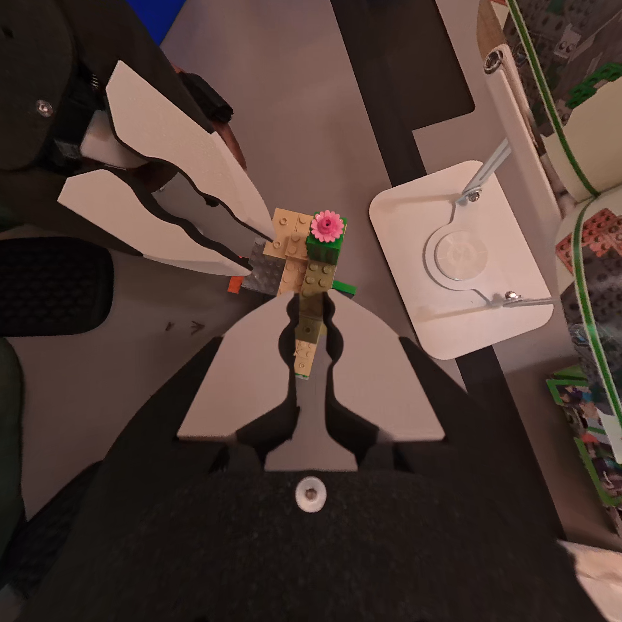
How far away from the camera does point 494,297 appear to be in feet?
1.037

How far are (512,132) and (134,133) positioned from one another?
0.215 metres

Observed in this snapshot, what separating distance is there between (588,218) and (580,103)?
6.5 centimetres

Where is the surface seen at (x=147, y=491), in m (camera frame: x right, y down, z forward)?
(-0.033, 0.037, 0.053)

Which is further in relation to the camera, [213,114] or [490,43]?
[490,43]

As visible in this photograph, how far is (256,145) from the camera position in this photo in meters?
0.355

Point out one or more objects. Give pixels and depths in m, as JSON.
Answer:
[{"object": "olive brick", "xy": [316, 276], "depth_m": 0.153}, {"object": "build", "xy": [293, 249], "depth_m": 0.158}]

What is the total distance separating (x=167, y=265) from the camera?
0.345 metres

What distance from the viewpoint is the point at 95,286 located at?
1.077ft

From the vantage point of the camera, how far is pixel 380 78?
0.355m

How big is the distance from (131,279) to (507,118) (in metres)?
0.413

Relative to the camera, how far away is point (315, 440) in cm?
31.8

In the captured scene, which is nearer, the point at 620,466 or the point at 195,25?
the point at 620,466

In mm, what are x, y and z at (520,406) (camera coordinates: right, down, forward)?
(250, 113, 311)

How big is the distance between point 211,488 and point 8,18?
17.3 cm

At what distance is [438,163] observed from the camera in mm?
342

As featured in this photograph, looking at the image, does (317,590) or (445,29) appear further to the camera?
(445,29)

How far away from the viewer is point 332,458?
12.41 inches
